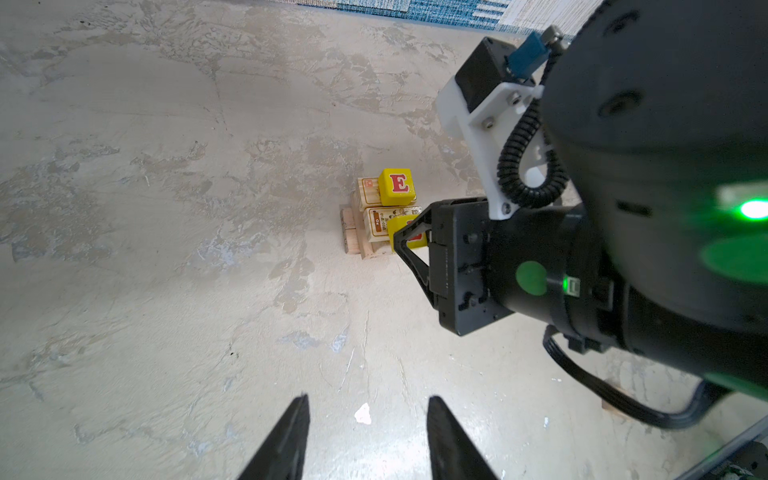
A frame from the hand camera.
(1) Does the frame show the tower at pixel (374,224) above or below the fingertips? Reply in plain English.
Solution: The tower at pixel (374,224) appears above the fingertips in the frame.
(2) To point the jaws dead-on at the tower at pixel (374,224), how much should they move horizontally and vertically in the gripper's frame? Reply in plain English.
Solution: Move 0.8 centimetres right and 2.2 centimetres down.
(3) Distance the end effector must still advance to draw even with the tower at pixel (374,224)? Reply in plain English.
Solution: Something like 17.2 centimetres.
